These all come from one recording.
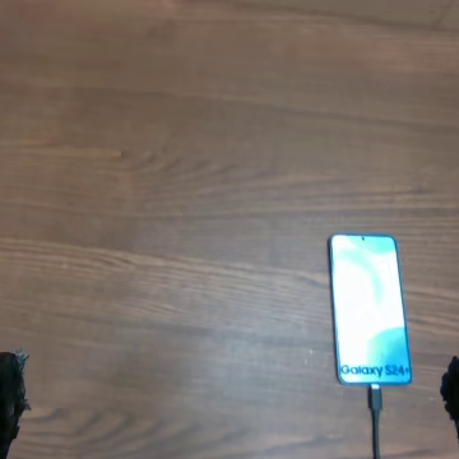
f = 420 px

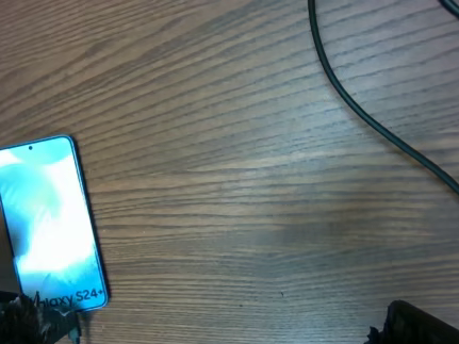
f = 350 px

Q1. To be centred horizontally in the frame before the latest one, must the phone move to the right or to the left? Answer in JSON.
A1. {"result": "left"}

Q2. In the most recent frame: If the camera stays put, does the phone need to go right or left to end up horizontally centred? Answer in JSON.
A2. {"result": "right"}

